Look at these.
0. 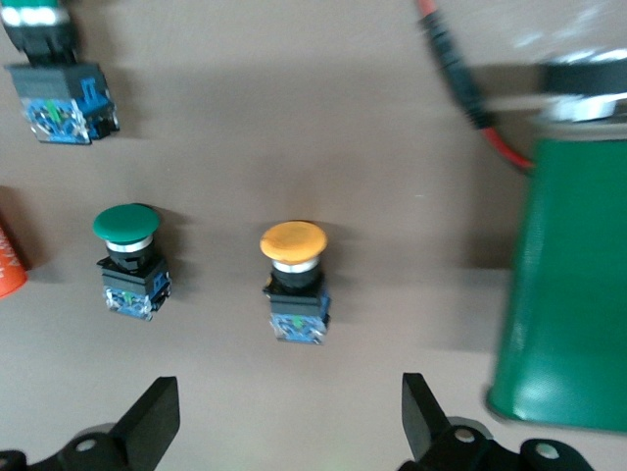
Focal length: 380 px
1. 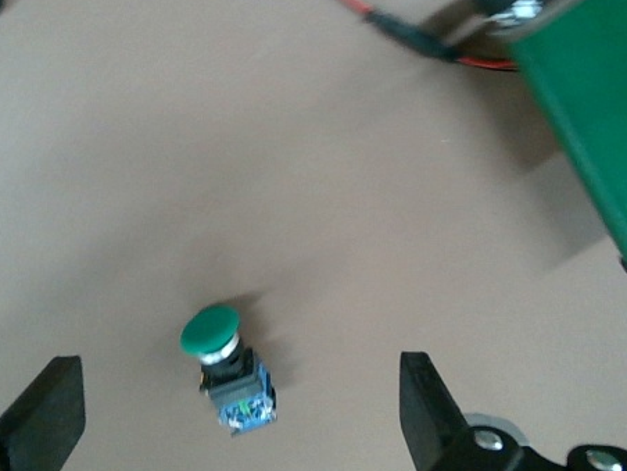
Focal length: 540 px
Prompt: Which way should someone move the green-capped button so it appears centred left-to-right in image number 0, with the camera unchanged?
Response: right

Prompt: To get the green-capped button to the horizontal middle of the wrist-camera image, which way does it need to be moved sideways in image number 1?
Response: right

